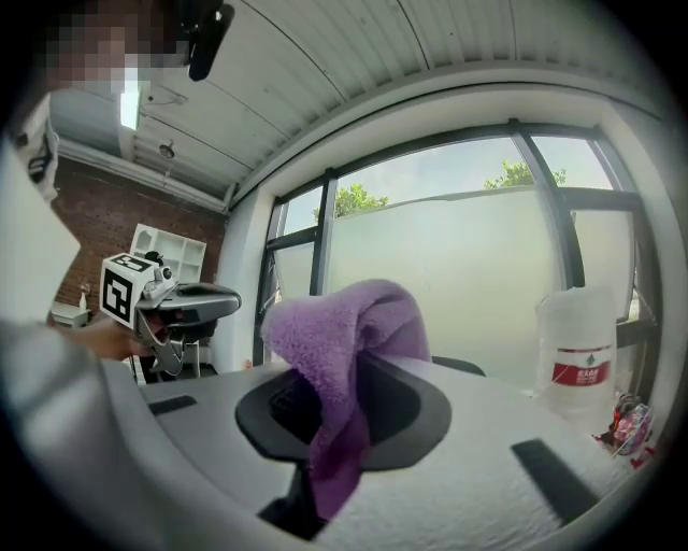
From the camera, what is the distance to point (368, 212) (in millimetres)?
1290

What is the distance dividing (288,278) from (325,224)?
809 mm

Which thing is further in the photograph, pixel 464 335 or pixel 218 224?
pixel 218 224

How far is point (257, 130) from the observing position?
1290mm

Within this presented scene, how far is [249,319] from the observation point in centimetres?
173.3

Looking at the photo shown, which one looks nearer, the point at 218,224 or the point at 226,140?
the point at 226,140

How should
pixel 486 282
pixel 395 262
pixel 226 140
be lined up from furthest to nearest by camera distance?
1. pixel 226 140
2. pixel 395 262
3. pixel 486 282

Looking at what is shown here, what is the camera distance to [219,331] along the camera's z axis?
71.55 inches

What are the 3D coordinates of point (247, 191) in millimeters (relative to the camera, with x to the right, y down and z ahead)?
(-1450, -1203, 2053)

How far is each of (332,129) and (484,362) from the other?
207.0 centimetres

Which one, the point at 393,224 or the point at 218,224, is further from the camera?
the point at 218,224

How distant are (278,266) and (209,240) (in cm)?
149.9

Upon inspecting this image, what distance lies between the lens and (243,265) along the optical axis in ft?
5.608

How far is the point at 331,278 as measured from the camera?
1.384 m

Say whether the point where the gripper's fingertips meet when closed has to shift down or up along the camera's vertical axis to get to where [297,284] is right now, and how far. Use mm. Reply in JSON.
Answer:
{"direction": "down", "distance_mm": 87}

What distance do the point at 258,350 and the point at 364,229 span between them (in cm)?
185.7

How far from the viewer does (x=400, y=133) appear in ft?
3.500

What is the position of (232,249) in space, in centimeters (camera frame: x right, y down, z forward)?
(-156.1, -31.6, 197.5)

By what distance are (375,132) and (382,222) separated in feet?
2.551

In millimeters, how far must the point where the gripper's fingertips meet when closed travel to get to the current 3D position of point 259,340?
2124

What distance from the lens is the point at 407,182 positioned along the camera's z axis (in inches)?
45.95

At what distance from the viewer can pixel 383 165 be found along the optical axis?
51.88 inches

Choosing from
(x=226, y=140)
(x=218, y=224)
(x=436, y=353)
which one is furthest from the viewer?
(x=218, y=224)

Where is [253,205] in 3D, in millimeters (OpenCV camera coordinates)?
(-1201, -872, 1860)

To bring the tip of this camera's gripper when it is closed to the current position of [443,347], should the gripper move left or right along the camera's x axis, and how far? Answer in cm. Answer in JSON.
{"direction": "right", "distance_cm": 59.7}

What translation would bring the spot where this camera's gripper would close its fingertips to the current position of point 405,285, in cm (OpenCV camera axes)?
(40.8, 3.8, 93.0)

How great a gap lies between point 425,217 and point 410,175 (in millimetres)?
433
